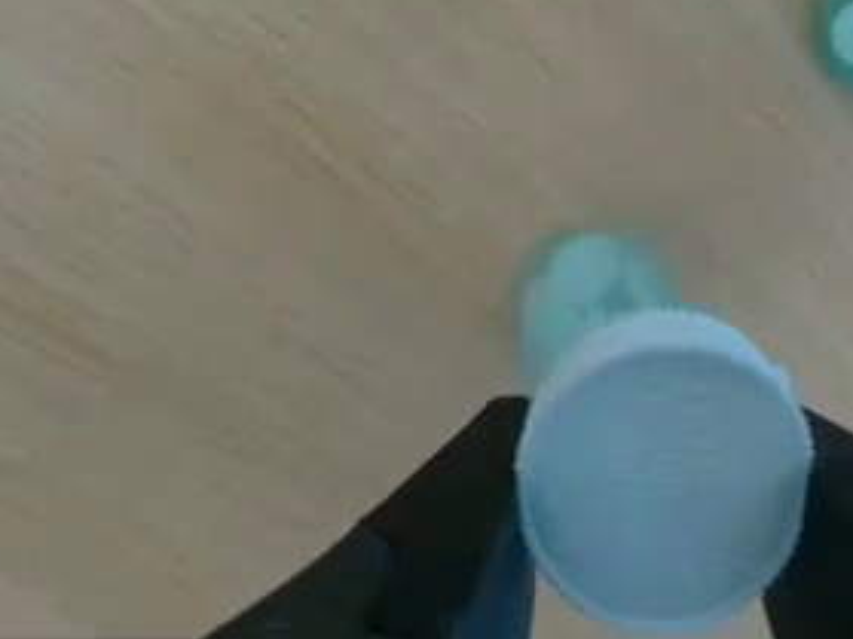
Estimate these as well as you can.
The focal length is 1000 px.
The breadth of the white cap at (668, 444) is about 2.5cm.
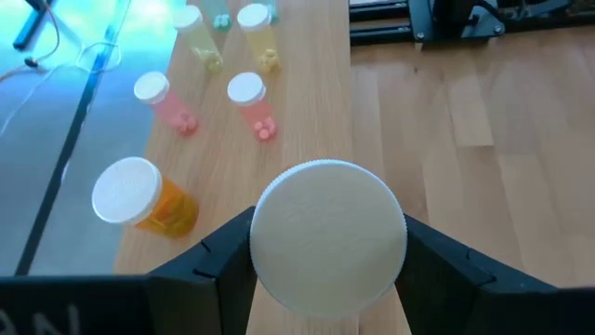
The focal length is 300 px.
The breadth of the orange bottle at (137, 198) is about 4.3cm.
